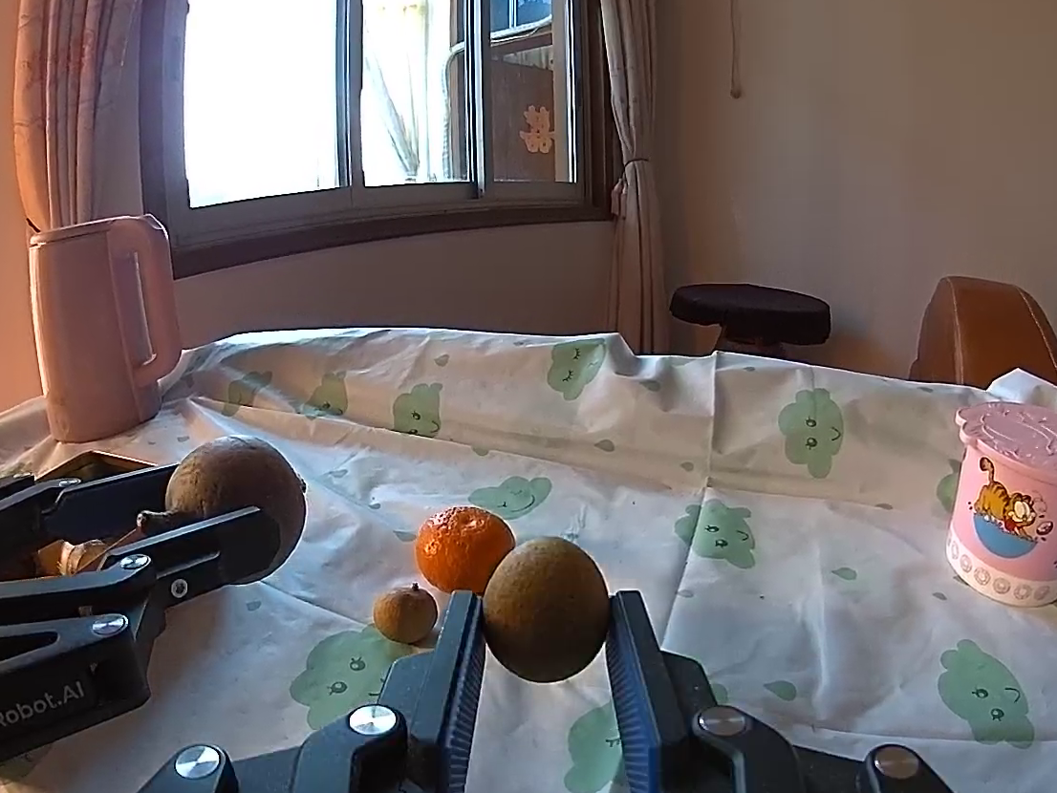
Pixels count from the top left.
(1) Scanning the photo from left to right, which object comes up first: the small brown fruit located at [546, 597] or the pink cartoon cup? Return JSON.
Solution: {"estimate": "the small brown fruit"}
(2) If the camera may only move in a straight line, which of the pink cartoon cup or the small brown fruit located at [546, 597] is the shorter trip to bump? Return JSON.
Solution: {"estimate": "the small brown fruit"}
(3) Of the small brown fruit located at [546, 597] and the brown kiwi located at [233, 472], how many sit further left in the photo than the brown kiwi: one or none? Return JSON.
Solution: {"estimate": "none"}
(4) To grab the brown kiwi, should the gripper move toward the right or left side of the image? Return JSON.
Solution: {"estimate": "left"}
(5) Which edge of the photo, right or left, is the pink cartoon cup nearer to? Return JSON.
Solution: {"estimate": "right"}
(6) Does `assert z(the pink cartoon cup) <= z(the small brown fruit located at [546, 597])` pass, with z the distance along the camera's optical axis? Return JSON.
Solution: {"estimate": "no"}
